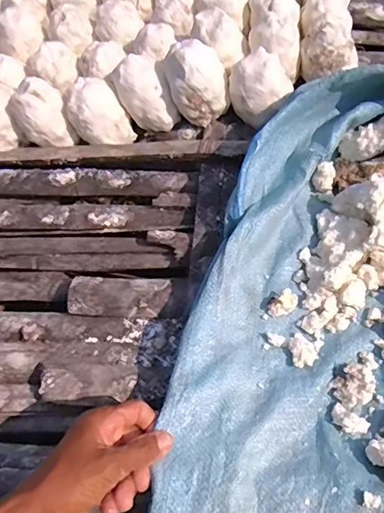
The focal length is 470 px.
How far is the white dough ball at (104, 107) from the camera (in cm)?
68.6
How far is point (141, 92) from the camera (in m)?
0.646
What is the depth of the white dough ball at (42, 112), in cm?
68.4
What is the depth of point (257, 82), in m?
0.621
